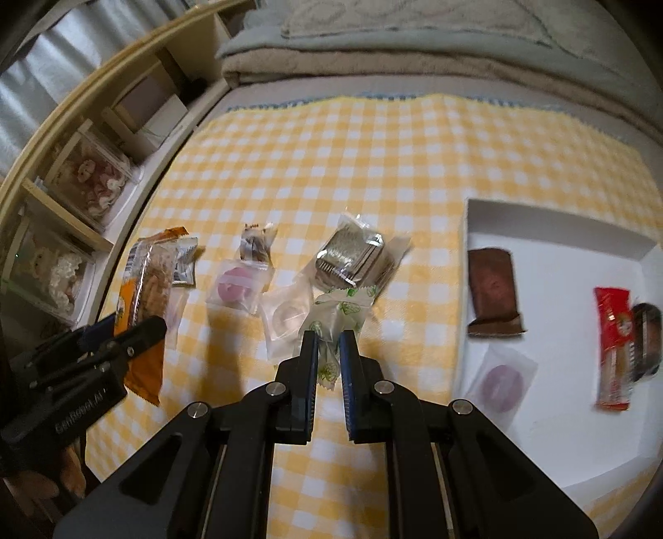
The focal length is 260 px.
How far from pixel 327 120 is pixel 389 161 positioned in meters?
0.15

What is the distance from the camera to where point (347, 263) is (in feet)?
0.74

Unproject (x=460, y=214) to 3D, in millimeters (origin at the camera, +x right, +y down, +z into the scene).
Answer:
(145, -62, 242)

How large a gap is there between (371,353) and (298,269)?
114 mm

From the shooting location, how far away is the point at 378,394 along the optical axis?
0.07 metres

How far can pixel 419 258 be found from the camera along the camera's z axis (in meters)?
0.24

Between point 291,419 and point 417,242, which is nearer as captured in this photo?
point 291,419

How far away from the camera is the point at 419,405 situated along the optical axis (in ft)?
0.21

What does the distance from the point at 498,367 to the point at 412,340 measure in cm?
8.4

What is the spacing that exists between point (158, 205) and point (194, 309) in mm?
233

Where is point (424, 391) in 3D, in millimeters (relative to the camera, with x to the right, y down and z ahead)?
(82, 99, 186)

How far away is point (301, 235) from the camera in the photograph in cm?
28.7

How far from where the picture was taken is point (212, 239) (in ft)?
1.04

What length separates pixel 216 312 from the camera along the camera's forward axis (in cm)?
26.8

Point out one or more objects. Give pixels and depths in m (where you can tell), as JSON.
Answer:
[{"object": "red packet", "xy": [613, 353]}, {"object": "purple ring sweet", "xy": [503, 383]}, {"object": "small dark candy", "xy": [255, 245], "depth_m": 0.275}, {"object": "brown biscuit pack", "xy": [352, 255], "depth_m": 0.227}, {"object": "brown bar", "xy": [492, 290], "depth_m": 0.189}, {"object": "small white-and-green wrapped candy", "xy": [338, 314], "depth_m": 0.140}]

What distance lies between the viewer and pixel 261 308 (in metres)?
0.26

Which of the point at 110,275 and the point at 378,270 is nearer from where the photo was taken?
the point at 378,270

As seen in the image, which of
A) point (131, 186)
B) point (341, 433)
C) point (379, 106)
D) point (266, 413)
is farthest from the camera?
point (131, 186)
